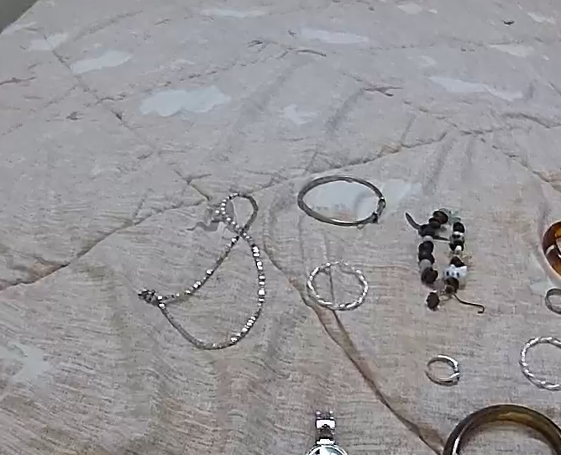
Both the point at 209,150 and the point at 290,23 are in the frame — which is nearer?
the point at 209,150

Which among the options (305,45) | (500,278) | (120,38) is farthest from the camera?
(120,38)

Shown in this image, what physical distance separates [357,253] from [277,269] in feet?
0.186

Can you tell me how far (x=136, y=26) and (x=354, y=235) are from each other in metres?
0.724

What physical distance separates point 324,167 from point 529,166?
0.203 metres

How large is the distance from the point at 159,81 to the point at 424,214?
16.08 inches

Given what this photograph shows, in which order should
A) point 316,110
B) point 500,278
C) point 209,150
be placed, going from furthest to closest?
point 316,110 → point 209,150 → point 500,278

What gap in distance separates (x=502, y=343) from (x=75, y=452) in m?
0.254

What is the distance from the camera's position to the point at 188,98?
1.903ft

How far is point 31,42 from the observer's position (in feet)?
2.988

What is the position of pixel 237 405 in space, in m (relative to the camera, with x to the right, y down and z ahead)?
(-0.023, 0.093, 0.262)

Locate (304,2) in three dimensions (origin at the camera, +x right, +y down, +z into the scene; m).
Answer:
(0.049, -0.482, 1.028)

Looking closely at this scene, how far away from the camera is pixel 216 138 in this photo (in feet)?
1.613

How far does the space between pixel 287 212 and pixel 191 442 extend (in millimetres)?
193

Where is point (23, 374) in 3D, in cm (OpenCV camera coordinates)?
(-15.6, 8.2, 27.5)

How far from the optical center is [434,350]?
285mm

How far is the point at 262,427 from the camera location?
251mm

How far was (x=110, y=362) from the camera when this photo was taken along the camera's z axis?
28.4cm

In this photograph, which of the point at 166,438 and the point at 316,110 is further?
the point at 316,110

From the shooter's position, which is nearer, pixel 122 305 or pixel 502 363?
pixel 502 363

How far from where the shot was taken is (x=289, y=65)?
667mm

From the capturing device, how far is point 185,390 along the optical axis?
0.269 metres

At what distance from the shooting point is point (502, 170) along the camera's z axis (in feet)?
1.472
